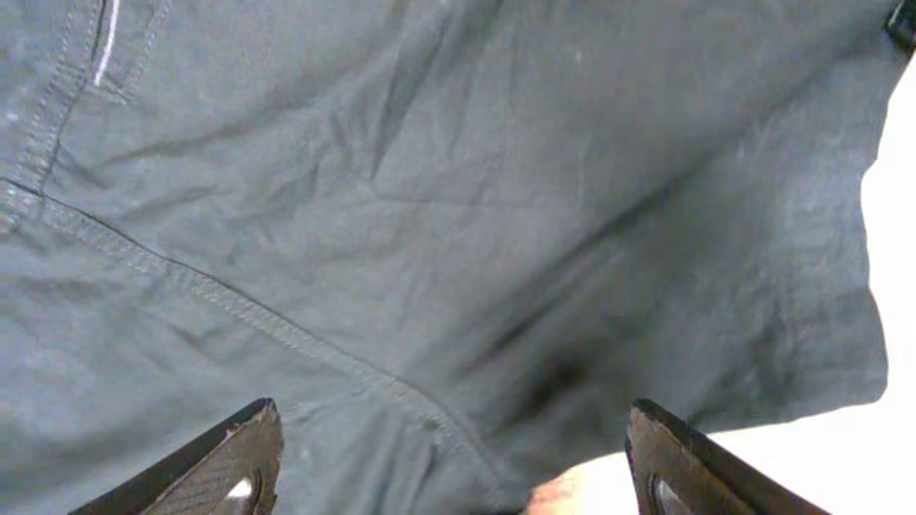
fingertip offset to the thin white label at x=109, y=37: left by 16 cm / up by 7 cm / forward by 16 cm
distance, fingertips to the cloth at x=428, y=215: 15 cm
